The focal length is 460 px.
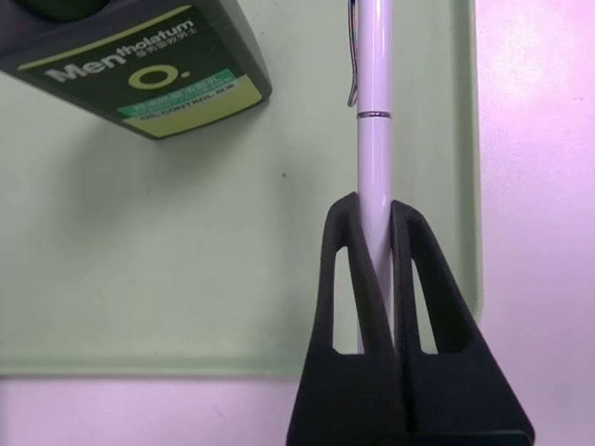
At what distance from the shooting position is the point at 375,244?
118 millimetres

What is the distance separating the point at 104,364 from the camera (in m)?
0.22

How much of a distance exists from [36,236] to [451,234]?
0.646 ft

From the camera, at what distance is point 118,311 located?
0.739 ft

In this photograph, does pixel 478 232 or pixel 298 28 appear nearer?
pixel 478 232

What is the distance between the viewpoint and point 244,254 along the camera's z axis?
0.22 meters

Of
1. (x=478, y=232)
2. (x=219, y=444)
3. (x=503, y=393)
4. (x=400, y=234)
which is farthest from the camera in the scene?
(x=219, y=444)

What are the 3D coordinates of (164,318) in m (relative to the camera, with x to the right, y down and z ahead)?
(-0.062, 0.045, 0.222)

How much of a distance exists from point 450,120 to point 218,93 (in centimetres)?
10.2

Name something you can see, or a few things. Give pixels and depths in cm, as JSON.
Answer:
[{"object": "slim white pen", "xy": [375, 74], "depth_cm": 11.8}]

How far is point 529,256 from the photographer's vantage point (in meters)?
0.20

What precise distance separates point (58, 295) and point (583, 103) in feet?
0.86

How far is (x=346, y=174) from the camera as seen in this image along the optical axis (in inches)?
8.31

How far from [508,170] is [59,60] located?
0.577 ft

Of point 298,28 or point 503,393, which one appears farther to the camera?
point 298,28

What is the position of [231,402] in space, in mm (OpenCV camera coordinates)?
(-30, 83, 217)

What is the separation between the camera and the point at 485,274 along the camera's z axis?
0.20 m

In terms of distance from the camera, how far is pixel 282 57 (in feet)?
0.72
